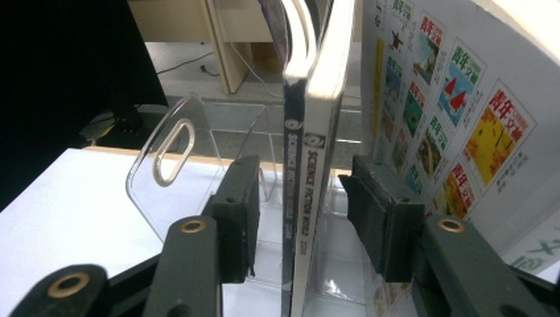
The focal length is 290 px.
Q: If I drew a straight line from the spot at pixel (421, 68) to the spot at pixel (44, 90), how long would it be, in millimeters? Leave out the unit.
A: 1559
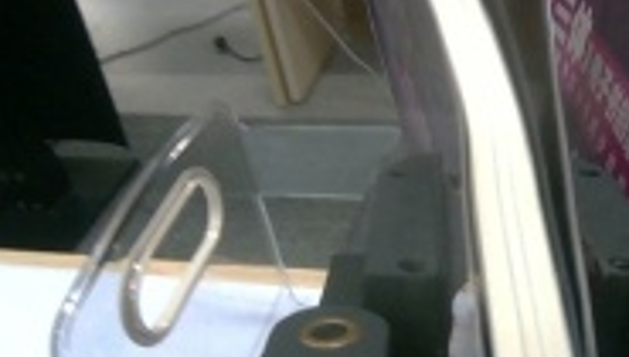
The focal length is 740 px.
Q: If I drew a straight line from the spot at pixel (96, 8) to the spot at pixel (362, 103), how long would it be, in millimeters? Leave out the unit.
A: 1147
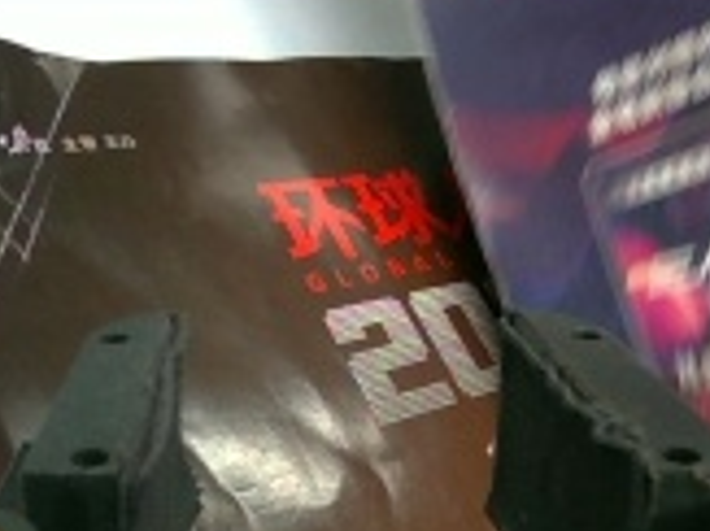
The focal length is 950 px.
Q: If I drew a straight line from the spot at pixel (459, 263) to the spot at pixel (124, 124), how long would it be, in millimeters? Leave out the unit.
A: 69
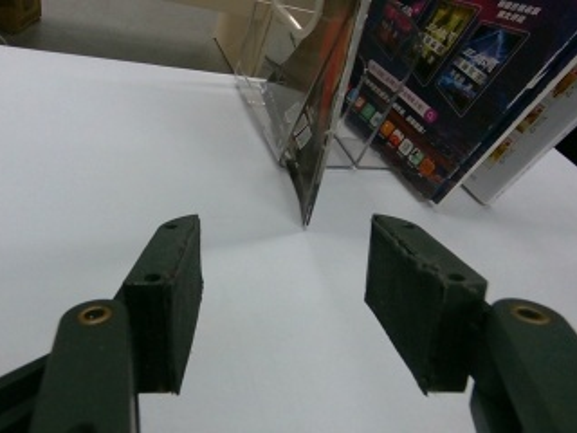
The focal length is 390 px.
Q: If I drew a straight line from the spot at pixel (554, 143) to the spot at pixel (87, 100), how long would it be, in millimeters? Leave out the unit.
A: 407
